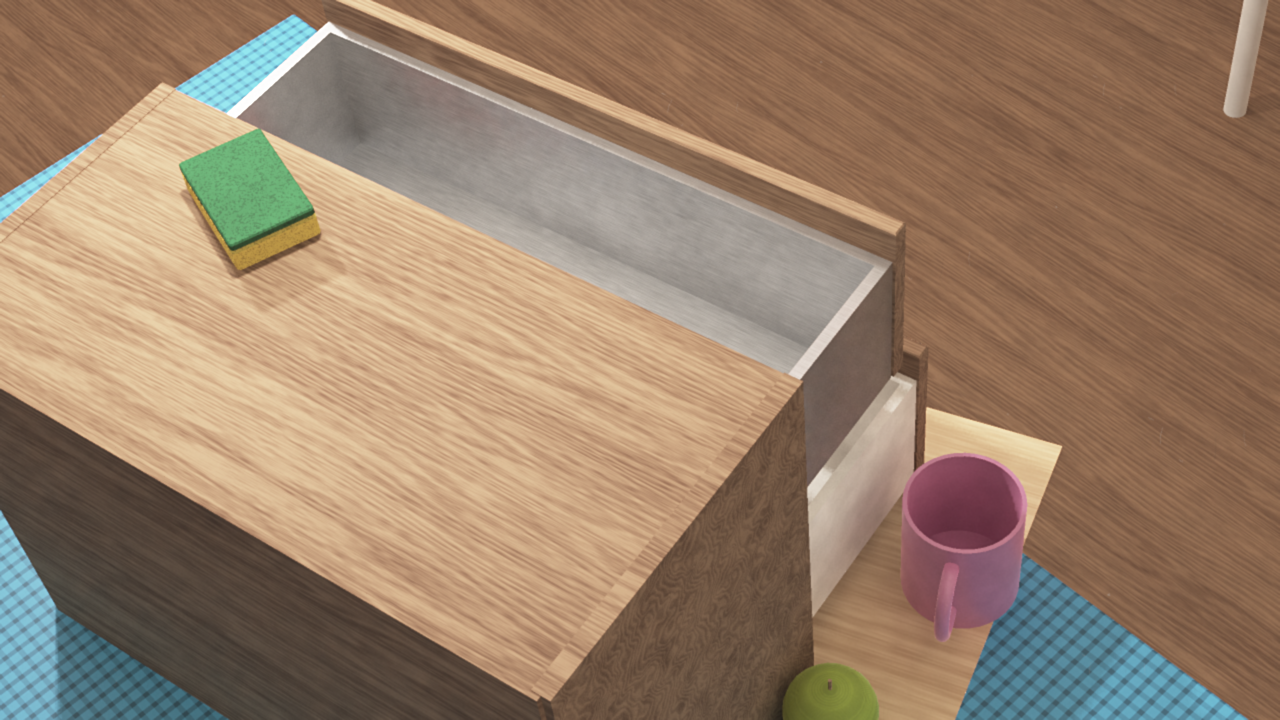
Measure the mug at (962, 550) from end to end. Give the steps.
Physical size ≈ 12.1 cm
Edges: (961, 628), (965, 453)
Size in the image = sqrt((965 - 961)^2 + (628 - 453)^2) = 175 px
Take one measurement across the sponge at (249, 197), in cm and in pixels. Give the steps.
Physical size ≈ 5.8 cm
Edges: (209, 223), (289, 173)
Size in the image = sqrt((289 - 209)^2 + (223 - 173)^2) = 94 px
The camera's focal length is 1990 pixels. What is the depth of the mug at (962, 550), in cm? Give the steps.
Depth = focal length * physical size / size in the image = 1990 * 12.1 / 175 = 137.6 cm
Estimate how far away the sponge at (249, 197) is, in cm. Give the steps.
Depth = focal length * physical size / size in the image = 1990 * 5.8 / 94 = 122.8 cm
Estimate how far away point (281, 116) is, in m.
1.402
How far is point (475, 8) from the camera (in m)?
2.786
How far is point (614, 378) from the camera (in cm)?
113.1
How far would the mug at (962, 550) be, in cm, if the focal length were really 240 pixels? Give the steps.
Depth = focal length * physical size / size in the image = 240 * 12.1 / 175 = 16.6 cm
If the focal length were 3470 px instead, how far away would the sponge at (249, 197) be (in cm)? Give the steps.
Depth = focal length * physical size / size in the image = 3470 * 5.8 / 94 = 214.1 cm
